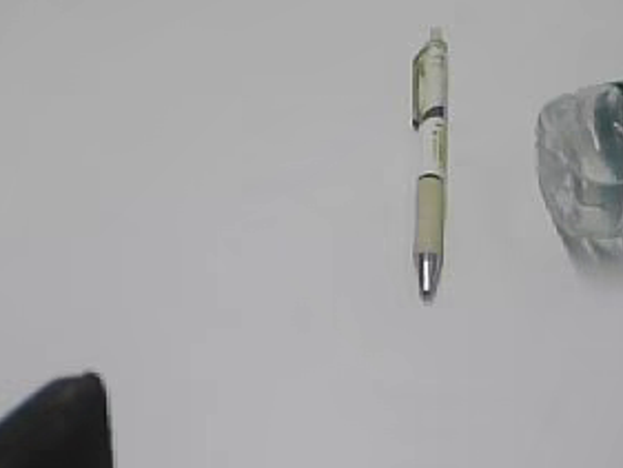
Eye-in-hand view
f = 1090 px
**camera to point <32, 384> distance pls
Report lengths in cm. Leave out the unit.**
41.1

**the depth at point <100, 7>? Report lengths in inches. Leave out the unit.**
21.3

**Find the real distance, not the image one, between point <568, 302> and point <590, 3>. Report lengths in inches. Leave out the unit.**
7.0

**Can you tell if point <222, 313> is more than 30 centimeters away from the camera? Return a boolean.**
True

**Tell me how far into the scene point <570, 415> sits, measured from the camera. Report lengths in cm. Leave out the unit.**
38.4

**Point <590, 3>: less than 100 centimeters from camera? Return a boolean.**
True

